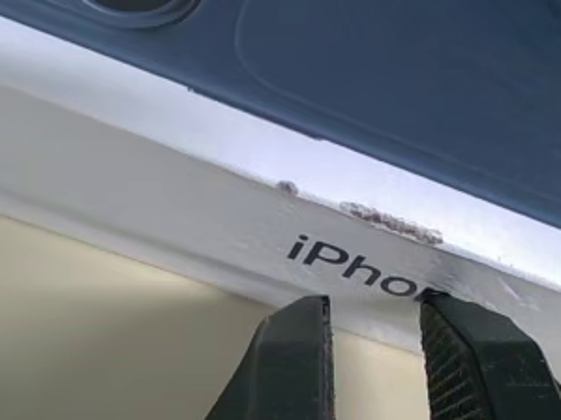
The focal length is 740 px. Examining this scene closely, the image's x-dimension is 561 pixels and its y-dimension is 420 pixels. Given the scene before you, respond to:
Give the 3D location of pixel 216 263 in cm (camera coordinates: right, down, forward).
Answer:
(-0.9, 0.8, 11.0)

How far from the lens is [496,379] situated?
0.235 ft

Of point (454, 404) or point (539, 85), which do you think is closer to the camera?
point (454, 404)

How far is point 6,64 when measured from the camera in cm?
8.6

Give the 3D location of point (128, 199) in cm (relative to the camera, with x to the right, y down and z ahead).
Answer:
(-2.0, -0.1, 10.1)

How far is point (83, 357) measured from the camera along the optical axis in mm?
110

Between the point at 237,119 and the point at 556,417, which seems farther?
the point at 237,119

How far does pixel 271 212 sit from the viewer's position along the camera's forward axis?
0.09 metres

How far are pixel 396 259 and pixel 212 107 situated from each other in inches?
1.18

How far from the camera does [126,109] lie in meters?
0.09

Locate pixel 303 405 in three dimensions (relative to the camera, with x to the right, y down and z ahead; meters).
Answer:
(0.002, 0.018, 0.069)

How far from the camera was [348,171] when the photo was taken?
0.09 meters

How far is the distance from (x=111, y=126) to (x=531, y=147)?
56 mm

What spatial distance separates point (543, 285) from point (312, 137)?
3.4 centimetres

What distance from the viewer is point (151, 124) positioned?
0.09 metres

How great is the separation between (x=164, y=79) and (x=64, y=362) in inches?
1.80

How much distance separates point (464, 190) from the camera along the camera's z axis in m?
0.09

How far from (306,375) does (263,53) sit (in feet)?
0.14

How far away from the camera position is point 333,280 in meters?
0.10

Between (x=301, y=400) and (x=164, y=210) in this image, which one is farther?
(x=164, y=210)
